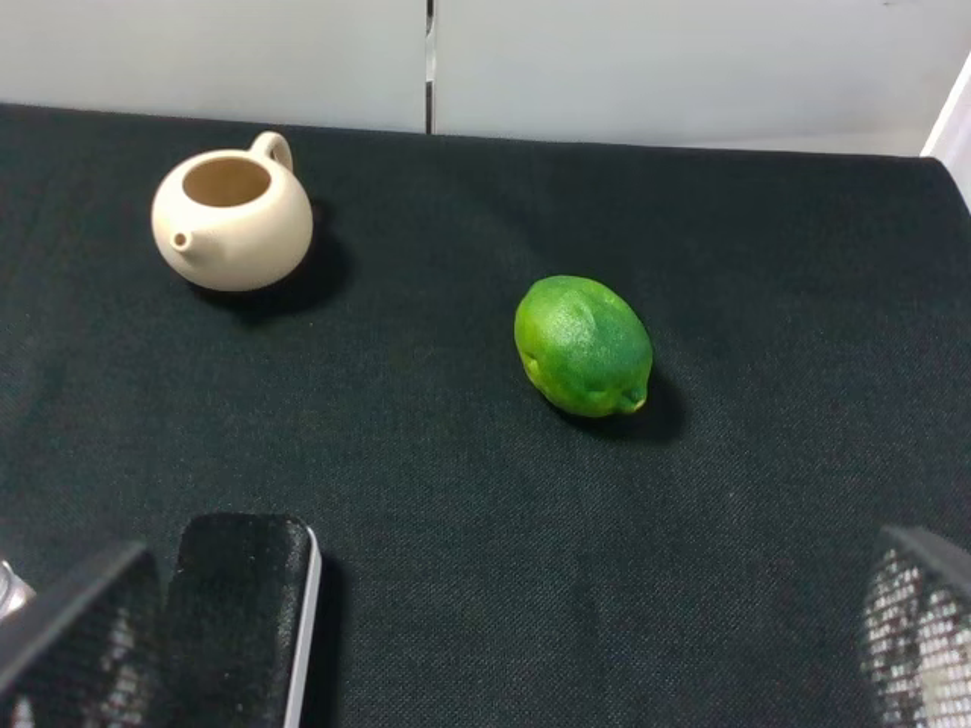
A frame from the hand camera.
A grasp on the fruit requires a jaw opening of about 6.9 cm.
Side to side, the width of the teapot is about 8.5 cm.
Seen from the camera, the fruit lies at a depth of 44.7 cm.
